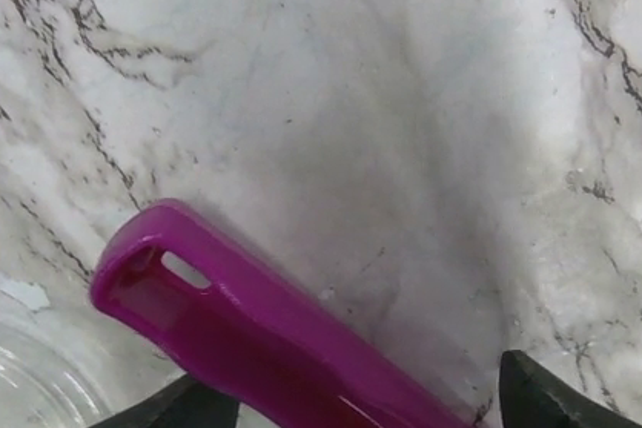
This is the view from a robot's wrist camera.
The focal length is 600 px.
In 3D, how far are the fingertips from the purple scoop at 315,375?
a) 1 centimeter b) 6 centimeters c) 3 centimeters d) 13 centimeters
c) 3 centimeters
